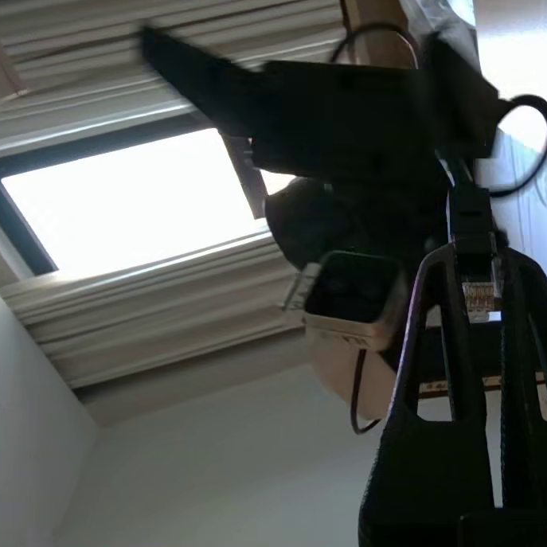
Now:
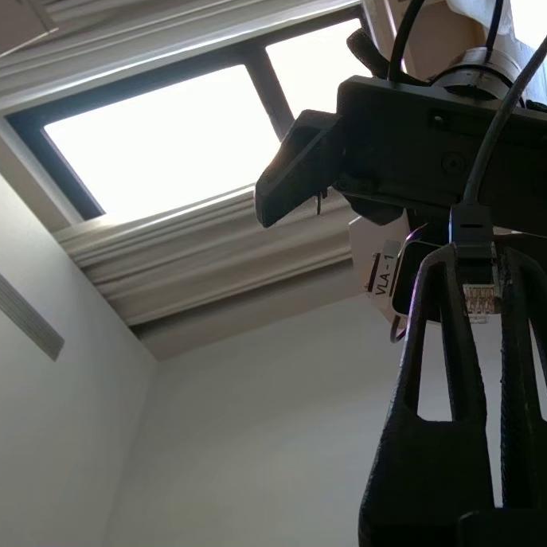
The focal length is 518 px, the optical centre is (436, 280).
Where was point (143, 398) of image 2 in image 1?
[80, 469]
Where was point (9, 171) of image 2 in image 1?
out of view
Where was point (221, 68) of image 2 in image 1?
[196, 130]
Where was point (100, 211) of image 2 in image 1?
[53, 267]
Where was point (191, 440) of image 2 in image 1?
[130, 517]
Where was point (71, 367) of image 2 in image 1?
[2, 433]
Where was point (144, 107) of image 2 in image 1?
[111, 165]
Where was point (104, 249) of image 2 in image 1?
[53, 307]
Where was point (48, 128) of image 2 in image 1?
[5, 181]
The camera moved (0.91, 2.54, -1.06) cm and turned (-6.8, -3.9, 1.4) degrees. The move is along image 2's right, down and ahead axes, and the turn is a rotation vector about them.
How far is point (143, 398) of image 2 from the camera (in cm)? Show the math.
In image 1: (80, 469)
Lens distortion: small
Corrected for the turn = (80, 469) rotated by (6.8, 3.9, -1.4) degrees = (144, 403)
Parallax in y = 403 - 398 = 5 px, too small to triangulate
Estimated depth ~ 249.8 cm
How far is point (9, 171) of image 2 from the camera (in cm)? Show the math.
In image 1: out of view, so can't triangulate
Estimated depth ~ 219.3 cm
